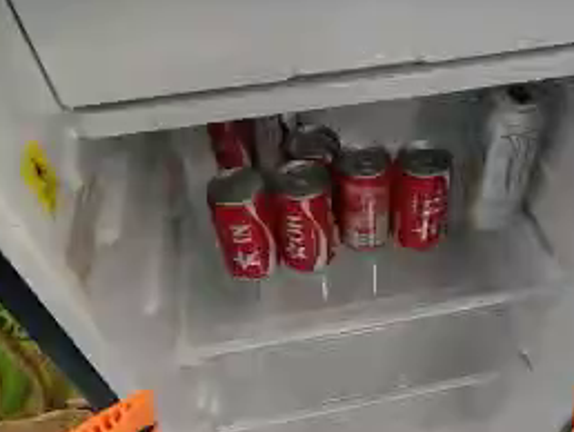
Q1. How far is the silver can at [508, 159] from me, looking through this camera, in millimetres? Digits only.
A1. 493

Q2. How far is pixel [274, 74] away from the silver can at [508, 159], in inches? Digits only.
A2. 11.0

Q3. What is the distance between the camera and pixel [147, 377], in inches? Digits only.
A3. 15.8

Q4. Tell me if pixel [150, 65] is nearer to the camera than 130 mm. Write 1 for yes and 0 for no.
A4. 0

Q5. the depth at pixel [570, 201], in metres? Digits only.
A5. 0.480

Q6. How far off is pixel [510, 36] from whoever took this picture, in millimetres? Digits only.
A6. 318

